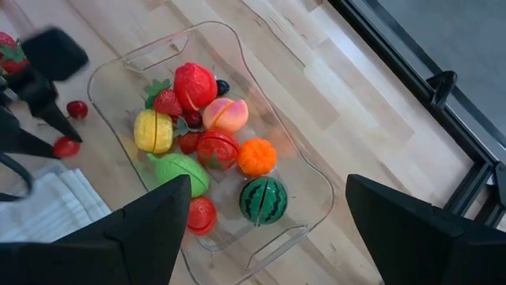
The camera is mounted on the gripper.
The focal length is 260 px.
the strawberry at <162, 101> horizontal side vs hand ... Left
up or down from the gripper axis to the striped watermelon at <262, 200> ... Down
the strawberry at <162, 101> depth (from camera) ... 31 centimetres
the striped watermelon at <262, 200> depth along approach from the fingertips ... 17 centimetres
